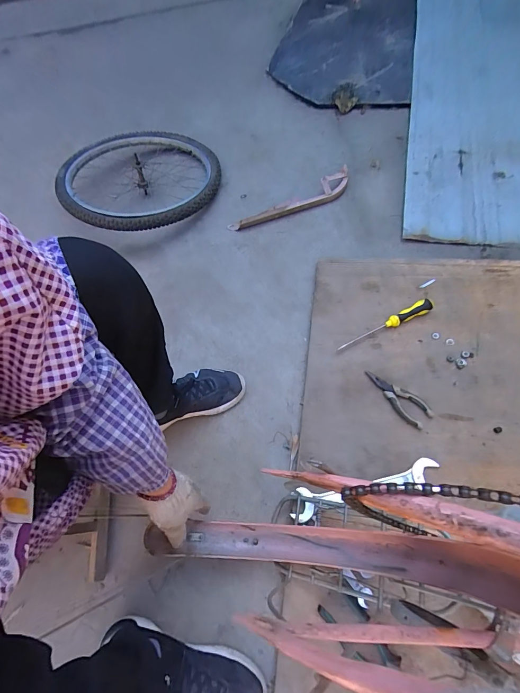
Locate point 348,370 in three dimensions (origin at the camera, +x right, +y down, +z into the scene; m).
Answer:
(0.194, 0.052, 0.730)

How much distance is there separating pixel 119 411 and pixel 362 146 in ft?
3.56

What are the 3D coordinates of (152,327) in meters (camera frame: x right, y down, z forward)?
(-0.164, -0.029, 0.506)

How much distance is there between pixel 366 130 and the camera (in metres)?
1.07

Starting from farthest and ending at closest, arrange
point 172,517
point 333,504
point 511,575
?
point 333,504
point 172,517
point 511,575

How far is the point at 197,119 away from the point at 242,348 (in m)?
0.98

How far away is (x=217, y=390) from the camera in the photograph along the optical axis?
0.73 metres

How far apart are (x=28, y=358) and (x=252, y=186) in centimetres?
99.0

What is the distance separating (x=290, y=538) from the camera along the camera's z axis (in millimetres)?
580

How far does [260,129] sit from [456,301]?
0.91 m

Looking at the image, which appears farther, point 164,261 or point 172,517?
point 164,261

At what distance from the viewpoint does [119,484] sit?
0.40 metres

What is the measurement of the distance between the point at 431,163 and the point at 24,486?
124.3 cm

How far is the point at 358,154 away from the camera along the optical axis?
1034 millimetres

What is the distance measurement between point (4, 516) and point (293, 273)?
2.455ft

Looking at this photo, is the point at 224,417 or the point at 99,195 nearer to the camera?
the point at 224,417

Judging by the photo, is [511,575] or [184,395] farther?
[184,395]

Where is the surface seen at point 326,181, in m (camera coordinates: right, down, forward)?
(0.199, -0.489, 0.984)

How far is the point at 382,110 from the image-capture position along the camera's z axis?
111.8cm

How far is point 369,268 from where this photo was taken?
840 mm

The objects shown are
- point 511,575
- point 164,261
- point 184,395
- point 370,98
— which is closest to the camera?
point 511,575

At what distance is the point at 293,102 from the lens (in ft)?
3.99

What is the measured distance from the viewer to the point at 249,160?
3.700 ft
